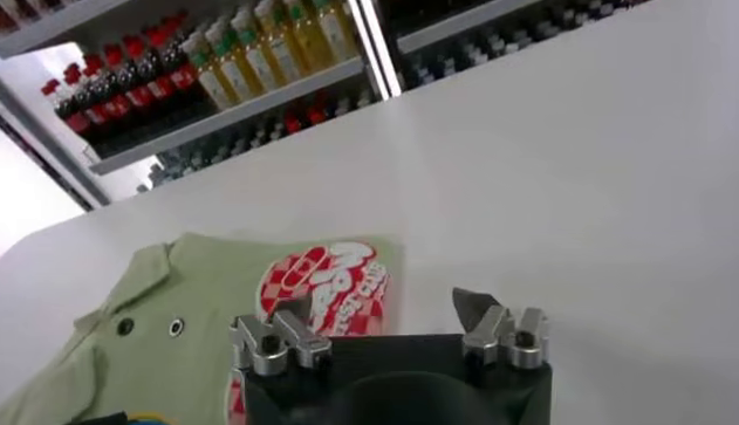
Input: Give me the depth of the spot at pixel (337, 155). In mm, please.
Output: 479 mm
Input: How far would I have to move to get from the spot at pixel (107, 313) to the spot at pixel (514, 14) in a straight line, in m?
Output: 1.257 m
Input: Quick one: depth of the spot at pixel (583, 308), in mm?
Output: 222 mm
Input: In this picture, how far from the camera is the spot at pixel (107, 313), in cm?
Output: 38.3 cm
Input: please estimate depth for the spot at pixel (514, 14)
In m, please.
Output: 1.164 m
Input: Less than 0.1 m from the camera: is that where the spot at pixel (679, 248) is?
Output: Nope
